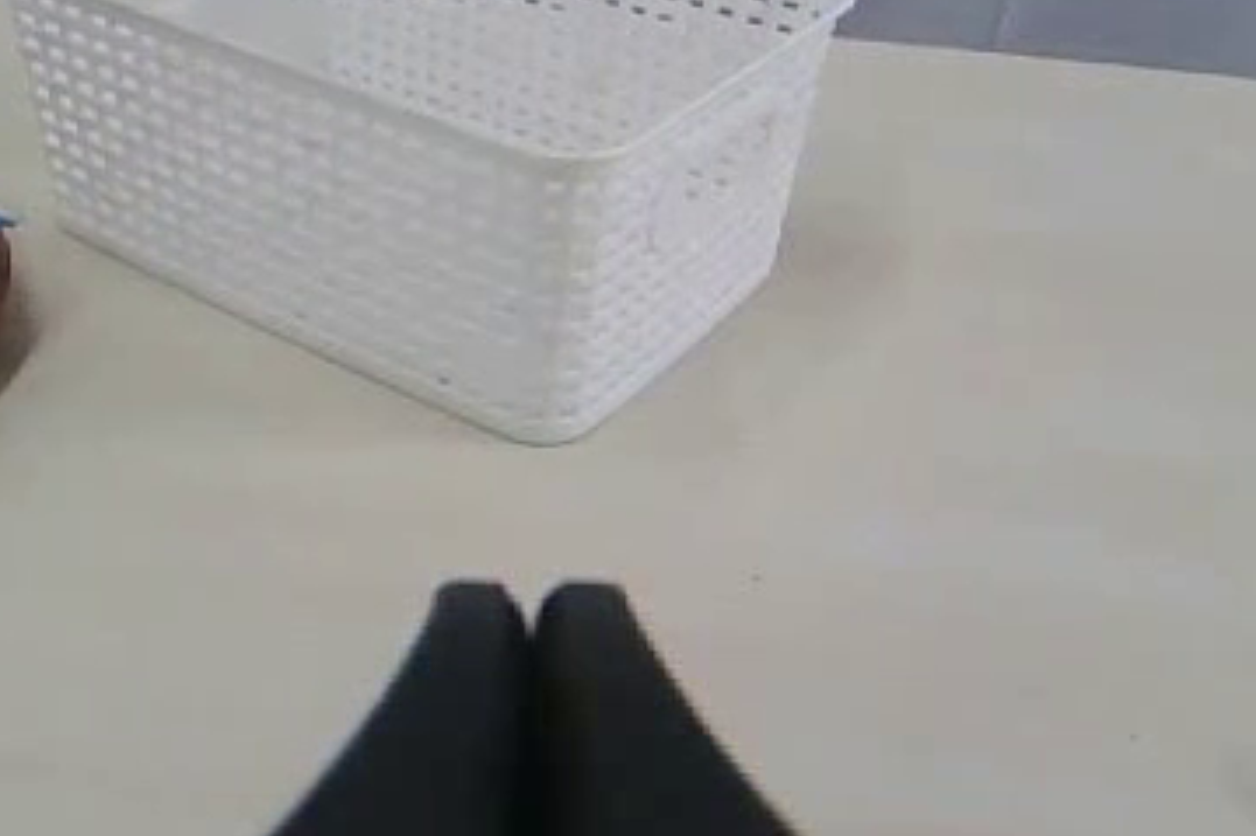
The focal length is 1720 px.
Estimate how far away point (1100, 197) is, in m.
0.591
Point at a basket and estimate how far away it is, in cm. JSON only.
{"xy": [467, 131], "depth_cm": 40.0}
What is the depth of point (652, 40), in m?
0.552
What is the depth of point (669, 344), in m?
0.482
